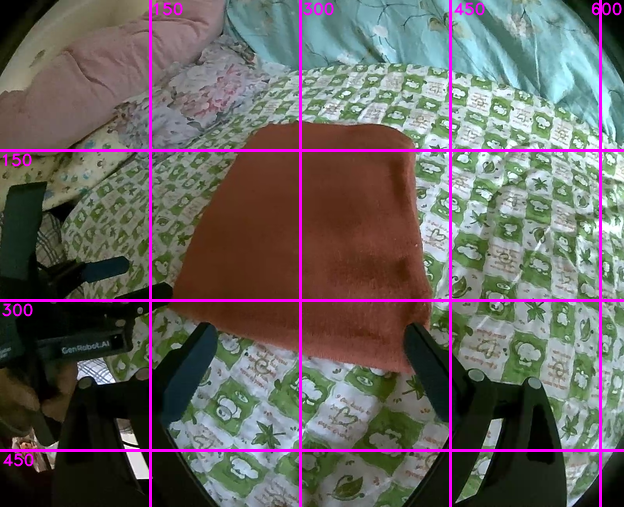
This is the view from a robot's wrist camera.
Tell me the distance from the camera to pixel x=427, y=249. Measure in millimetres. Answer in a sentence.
The distance between the camera and pixel x=427, y=249 comes out to 216 millimeters.
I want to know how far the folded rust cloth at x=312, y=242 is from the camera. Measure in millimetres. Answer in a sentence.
The folded rust cloth at x=312, y=242 sits 197 millimeters from the camera.
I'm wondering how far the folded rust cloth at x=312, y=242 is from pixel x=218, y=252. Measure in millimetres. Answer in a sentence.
From pixel x=218, y=252 to the folded rust cloth at x=312, y=242 it is 92 millimeters.
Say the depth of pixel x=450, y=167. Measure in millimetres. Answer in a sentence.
Pixel x=450, y=167 is at a depth of 260 millimeters.
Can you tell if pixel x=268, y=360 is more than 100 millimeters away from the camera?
Yes.
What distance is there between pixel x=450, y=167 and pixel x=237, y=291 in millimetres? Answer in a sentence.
From pixel x=450, y=167 to pixel x=237, y=291 it is 293 millimeters.
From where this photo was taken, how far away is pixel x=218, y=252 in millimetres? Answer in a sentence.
Pixel x=218, y=252 appears at a camera distance of 218 millimeters.
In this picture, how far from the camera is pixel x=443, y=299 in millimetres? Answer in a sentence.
Pixel x=443, y=299 lies at roughly 187 millimeters from the camera.
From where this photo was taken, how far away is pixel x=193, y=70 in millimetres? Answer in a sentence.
In this image, the depth of pixel x=193, y=70 is roughly 429 millimeters.
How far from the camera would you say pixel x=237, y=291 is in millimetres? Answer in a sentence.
From the viewpoint of this photo, pixel x=237, y=291 is 195 millimeters away.
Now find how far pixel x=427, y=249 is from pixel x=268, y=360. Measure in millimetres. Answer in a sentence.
The distance of pixel x=268, y=360 from pixel x=427, y=249 is about 180 millimeters.
